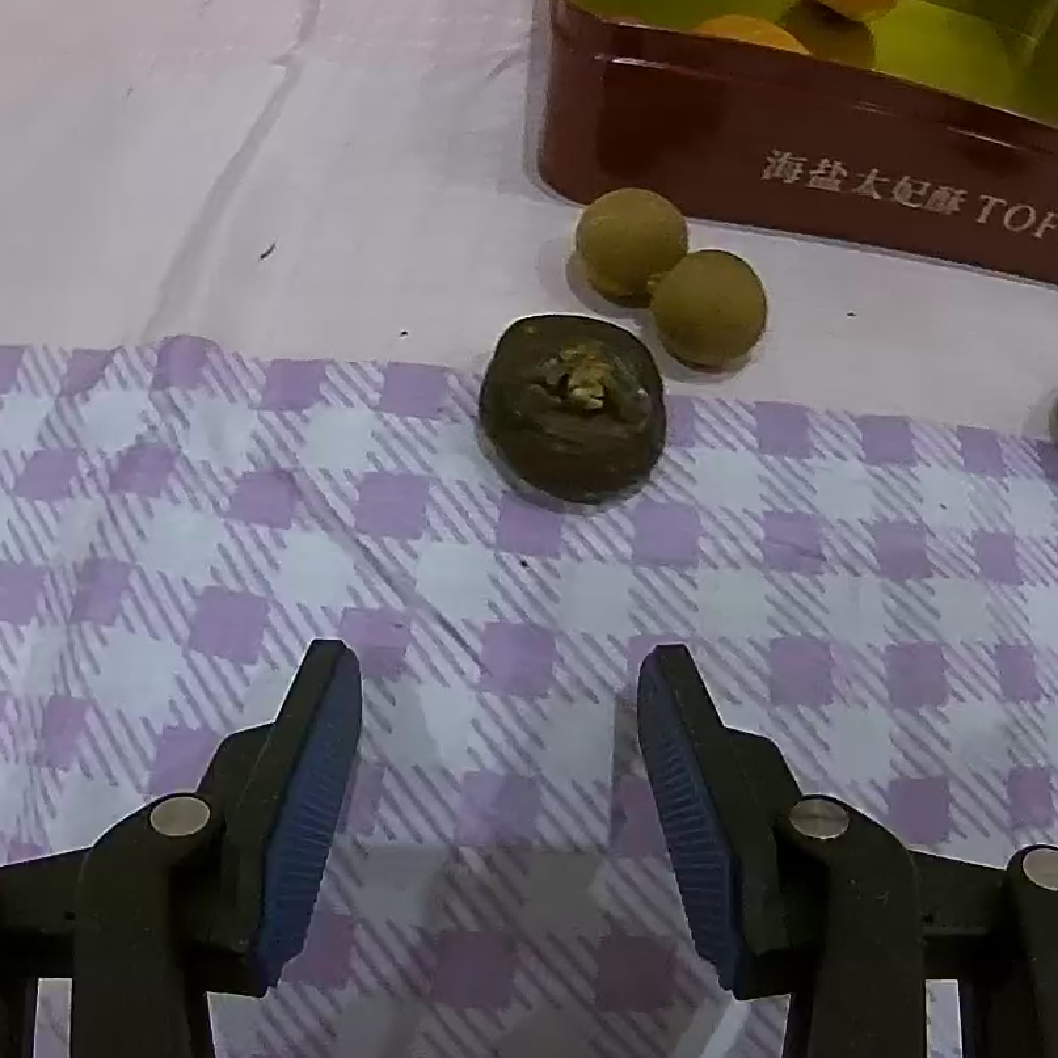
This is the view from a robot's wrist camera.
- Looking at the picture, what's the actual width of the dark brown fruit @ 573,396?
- 34 millimeters
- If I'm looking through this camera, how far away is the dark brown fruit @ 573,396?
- 139 millimeters
